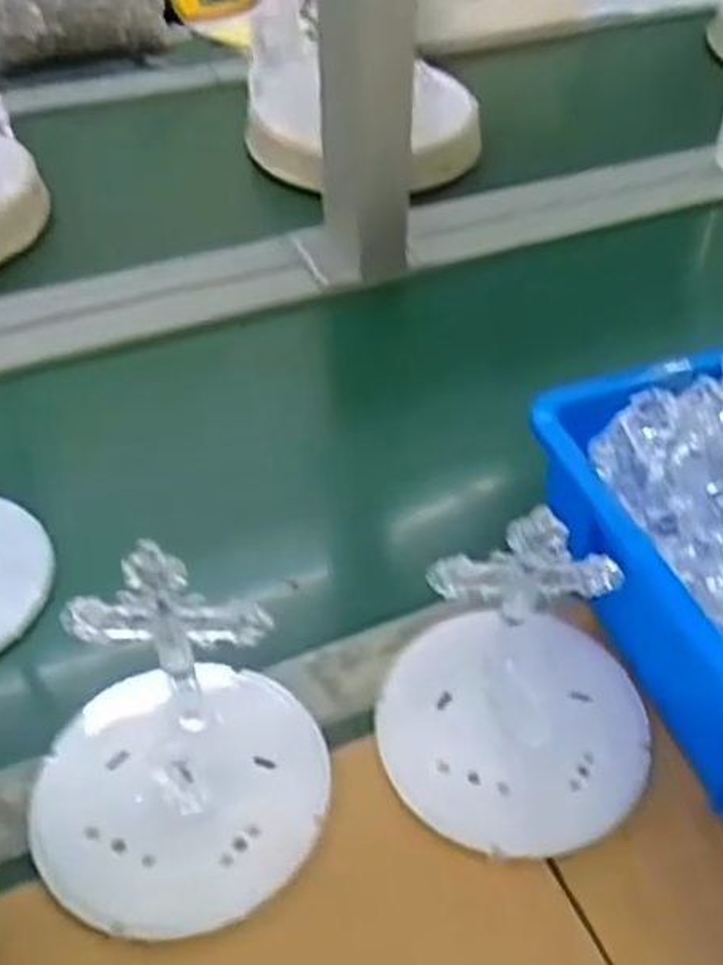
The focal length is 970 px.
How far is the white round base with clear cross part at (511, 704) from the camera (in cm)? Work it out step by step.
Opposite edges: (538, 506), (538, 859)
Real span: about 15.9 cm
Span in the image = 859 - 506 = 353 px
Distance = focal length * real span / span in the image = 970 * 15.9 / 353 = 43.7 cm
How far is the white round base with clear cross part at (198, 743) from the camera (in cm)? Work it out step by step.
Opposite edges: (148, 540), (150, 942)
Real span: about 16.8 cm
Span in the image = sqrt((150 - 148)^2 + (942 - 540)^2) = 402 px
Distance = focal length * real span / span in the image = 970 * 16.8 / 402 = 40.5 cm
